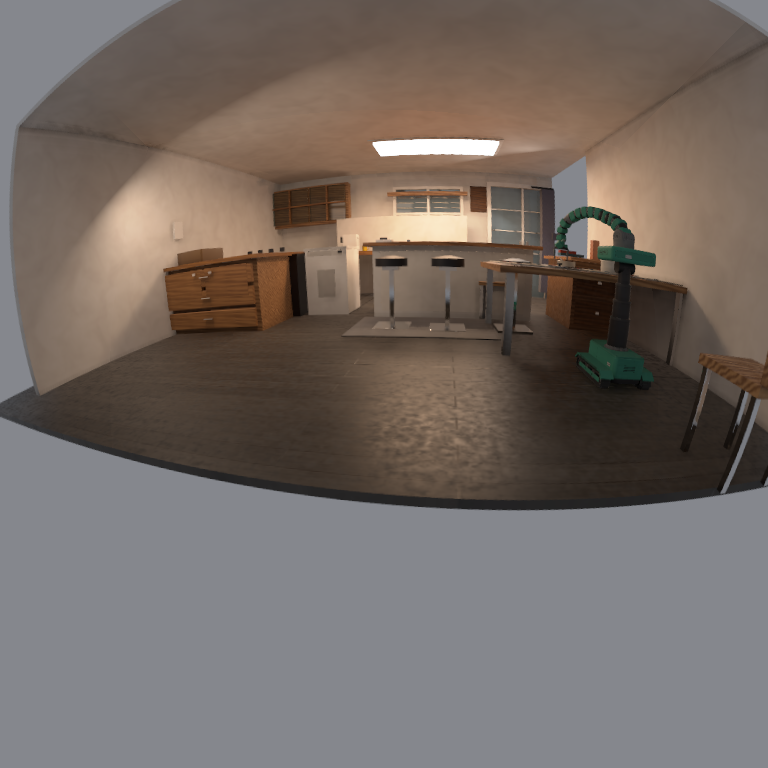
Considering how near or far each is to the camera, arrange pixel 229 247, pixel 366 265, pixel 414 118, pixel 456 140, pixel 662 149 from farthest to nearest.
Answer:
pixel 366 265 → pixel 229 247 → pixel 456 140 → pixel 414 118 → pixel 662 149

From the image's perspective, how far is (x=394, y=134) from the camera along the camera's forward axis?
4.130m

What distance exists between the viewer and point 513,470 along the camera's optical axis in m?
1.320

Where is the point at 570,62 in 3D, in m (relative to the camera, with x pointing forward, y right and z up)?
(1.735, 1.570, 2.706)

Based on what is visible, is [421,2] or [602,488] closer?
[602,488]

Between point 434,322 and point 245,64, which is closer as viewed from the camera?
point 245,64

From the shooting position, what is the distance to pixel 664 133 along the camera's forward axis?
1.976 metres

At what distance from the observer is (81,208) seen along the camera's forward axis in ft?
7.813

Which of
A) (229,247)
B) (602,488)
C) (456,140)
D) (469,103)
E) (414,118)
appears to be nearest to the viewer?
(602,488)

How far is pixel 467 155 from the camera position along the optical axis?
199.00 inches

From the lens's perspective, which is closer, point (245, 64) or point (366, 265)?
point (245, 64)

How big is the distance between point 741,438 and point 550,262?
4291 mm

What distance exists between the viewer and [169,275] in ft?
12.858

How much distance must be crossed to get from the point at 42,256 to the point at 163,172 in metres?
2.199

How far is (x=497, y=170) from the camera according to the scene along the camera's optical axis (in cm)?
589.0

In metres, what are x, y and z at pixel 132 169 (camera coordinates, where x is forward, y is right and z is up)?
(2.934, -3.100, 2.644)

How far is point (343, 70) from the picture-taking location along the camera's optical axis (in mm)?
2260

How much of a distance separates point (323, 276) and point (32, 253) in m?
3.761

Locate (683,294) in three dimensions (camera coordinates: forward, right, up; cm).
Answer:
(228.3, 273.0, 81.6)

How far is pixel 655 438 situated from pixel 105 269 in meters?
5.063

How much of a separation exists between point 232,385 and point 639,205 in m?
4.446

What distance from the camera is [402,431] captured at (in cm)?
166.9

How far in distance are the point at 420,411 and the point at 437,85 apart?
3.247 m
